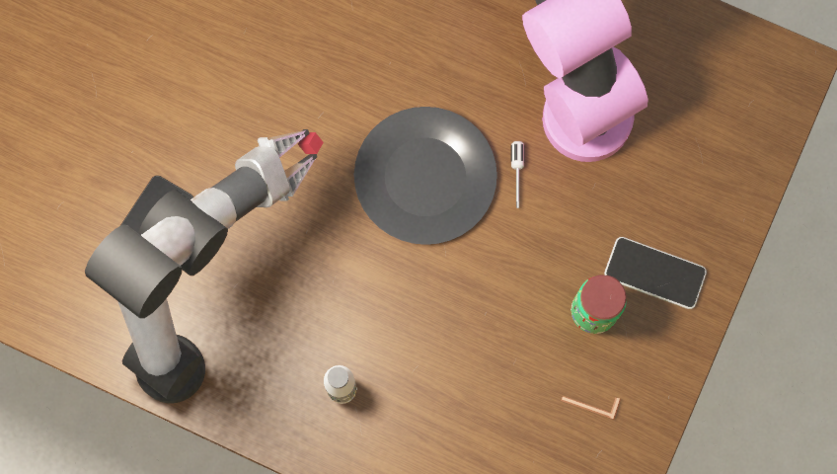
[request] How far is the jar at (598,304) from where the picture was taken? Round it.
[reply] 7 feet
[request] the depth at the hex key at (594,409)? Round it.
[reply] 7 feet
[request] Along the viewing direction, how far away is point (682,443)? Round it.
[reply] 10 feet
[request] How far into the scene is point (163,376), counting from the camera? Round it.
[reply] 7 feet
[request] what depth is the phone at (655,273) at
Round it.
[reply] 8 feet
[request] Could you work out the distance between the phone at (655,273) and the screwdriver at (517,163)? Round it.
[reply] 1 foot
